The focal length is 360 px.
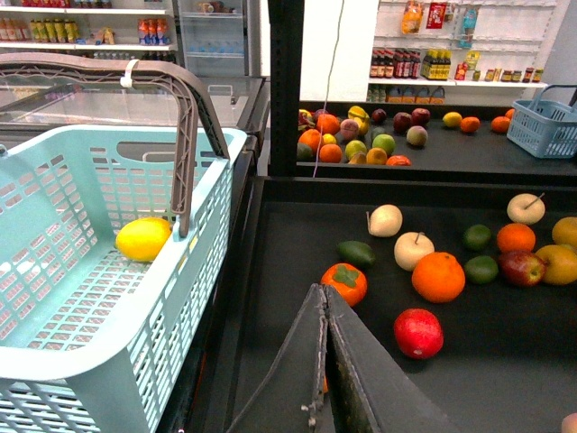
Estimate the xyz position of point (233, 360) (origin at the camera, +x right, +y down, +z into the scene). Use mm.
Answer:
(-75, 191, 490)

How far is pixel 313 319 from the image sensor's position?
0.082m

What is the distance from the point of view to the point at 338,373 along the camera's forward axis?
0.077m

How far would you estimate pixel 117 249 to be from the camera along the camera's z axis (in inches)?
20.13

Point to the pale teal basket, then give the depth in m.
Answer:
(108, 361), 0.181 m

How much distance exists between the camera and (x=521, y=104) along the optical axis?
1521mm

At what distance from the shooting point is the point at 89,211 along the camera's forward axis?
538 millimetres

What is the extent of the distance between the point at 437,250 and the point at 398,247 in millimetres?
131

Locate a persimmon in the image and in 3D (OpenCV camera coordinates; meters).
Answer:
(344, 282), at (0.103, 0.114, 0.656)

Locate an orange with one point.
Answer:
(438, 276)

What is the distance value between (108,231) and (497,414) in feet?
2.113

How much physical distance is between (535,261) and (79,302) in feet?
2.697

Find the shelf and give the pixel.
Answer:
(505, 361)

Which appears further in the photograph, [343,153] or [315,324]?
[343,153]

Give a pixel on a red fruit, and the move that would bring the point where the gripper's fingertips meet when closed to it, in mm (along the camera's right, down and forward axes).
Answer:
(418, 333), offset (197, 156, 461)

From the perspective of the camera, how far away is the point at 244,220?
0.791 m

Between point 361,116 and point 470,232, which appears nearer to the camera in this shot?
point 470,232

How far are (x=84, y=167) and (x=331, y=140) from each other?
984mm

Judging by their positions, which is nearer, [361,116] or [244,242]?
[244,242]

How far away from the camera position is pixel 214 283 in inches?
18.44

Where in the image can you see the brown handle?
[185,135]

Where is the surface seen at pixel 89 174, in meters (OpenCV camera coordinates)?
(-0.291, -0.067, 0.524)

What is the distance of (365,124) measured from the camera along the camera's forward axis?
151.2 centimetres
